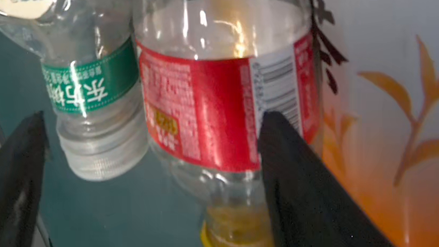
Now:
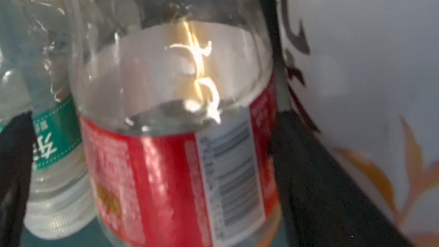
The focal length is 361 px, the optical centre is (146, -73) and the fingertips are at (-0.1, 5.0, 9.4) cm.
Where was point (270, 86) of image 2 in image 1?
[309, 33]
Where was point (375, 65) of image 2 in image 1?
out of view
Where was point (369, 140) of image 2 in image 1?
[390, 59]
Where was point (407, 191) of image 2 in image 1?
[422, 100]
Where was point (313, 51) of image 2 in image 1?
out of view
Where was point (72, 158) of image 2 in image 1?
[122, 103]
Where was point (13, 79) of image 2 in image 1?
[81, 19]
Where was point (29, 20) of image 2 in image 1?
out of view
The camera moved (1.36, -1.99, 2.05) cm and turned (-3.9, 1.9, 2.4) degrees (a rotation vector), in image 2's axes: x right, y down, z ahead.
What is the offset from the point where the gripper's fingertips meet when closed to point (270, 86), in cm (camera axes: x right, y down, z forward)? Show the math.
Match in image 1: (309, 33)
Lens distortion: small
With the camera's turn undone = (309, 33) rotated by (3.9, -1.9, -2.4) degrees = (296, -1)
Disparity in y = -1 − 86 = -87 px
Pixels from centre = -1 − (-73) = 72 px
Depth = (focal length × move down − pixels from centre × move ahead) ÷ disparity = (361 × (-1.99) − 72 × 2.05) ÷ (-87) = (-718.39 − 147.6) ÷ (-87) = -865.99 ÷ (-87) = 10.0 cm
Right of the camera ≈ 3.4 cm
Down from the camera ≈ 4.1 cm
Offset = (right, down, depth) − fingertips = (3.4, 4.1, 10.0) − (-0.1, 5.0, 9.4) = (3.5, -0.9, 0.6) cm
Would closing now pinch that exact spot? maybe
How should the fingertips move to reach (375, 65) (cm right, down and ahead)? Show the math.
Match in image 1: out of view, so can't triangulate
Depth ≈ 7.6 cm
Right of the camera ≈ 4.8 cm
Down from the camera ≈ 2.7 cm
Offset = (right, down, depth) − fingertips = (4.8, 2.7, 7.6) − (-0.1, 5.0, 9.4) = (4.9, -2.3, -1.8) cm
Would closing now pinch that exact spot? no
